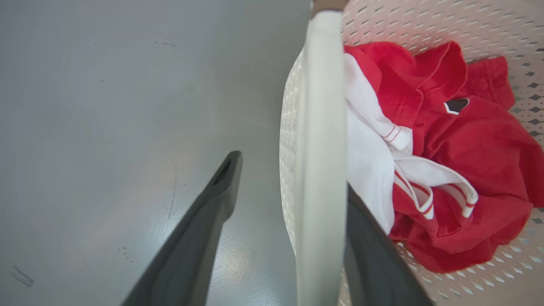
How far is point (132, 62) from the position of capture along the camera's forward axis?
0.187 m

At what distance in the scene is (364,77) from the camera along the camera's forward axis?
0.482 feet

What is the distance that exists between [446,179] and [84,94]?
29.9 centimetres

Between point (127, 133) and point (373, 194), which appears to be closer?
point (373, 194)

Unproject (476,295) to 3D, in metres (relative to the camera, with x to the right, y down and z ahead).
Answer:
(0.149, 0.108, 0.139)

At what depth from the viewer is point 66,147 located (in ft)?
0.602

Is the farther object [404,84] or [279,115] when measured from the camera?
[279,115]

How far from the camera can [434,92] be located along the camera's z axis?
175mm

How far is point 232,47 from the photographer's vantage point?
20.3cm

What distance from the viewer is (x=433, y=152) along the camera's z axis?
0.185 meters

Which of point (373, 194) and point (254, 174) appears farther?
point (254, 174)

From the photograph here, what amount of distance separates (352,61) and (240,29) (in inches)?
4.62

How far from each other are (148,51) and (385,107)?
214 millimetres

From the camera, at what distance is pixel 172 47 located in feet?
0.631

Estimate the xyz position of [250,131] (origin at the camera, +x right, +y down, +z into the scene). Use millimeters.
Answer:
(-21, -15, 215)

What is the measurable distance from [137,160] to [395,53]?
0.248 meters

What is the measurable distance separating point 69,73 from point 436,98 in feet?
1.062

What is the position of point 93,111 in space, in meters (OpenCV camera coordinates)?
(-0.163, -0.032, 0.185)

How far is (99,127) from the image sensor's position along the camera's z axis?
0.187 m

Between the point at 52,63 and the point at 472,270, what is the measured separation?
399 mm

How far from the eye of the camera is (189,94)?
20.0cm
